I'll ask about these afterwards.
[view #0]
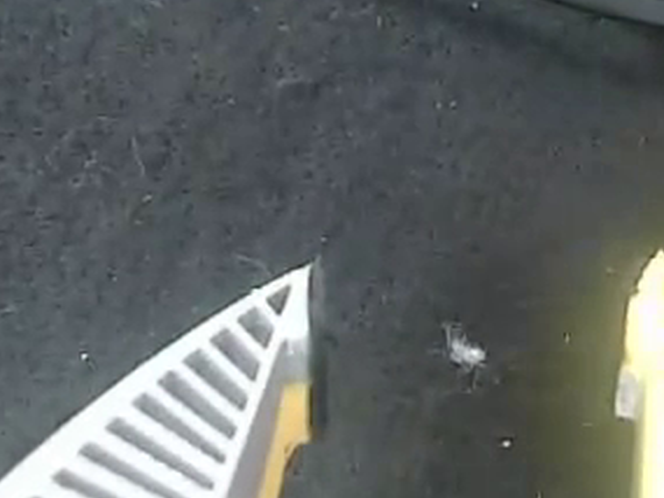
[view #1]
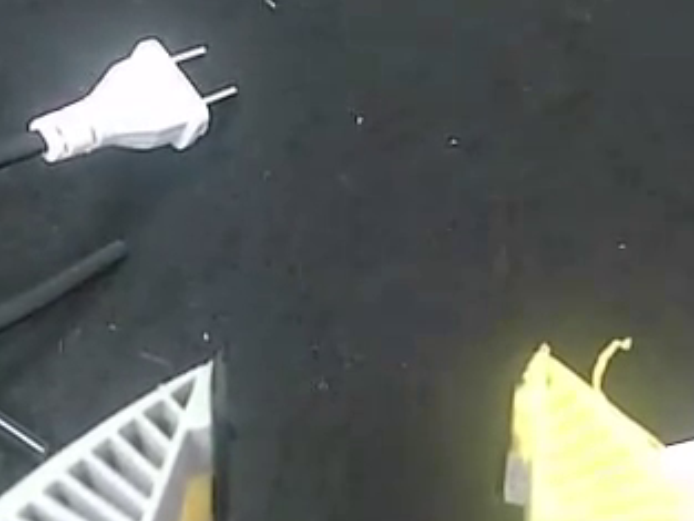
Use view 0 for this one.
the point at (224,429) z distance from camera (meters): 0.103
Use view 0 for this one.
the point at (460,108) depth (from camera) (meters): 0.179
